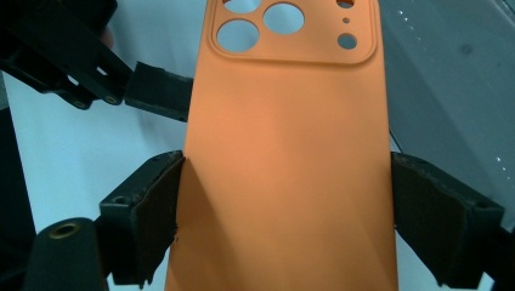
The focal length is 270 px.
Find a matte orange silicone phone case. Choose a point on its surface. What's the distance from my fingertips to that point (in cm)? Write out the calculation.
Where the fingertips would meet: pixel (277, 160), depth ≈ 11.2 cm
Matte orange silicone phone case: pixel (284, 210), depth ≈ 8.5 cm
Forward = object depth − fingertip depth = 8.5 − 11.2 = -2.7 cm
Right of the fingertips ≈ 0.0 cm
Down from the fingertips ≈ 1.4 cm
Distance = √(forward² + right² + down²) = √((-2.7)² + 0.0² + 1.4²) = 3.0 cm
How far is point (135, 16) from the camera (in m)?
0.206
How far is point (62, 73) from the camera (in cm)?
11.8
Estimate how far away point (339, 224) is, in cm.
8.3
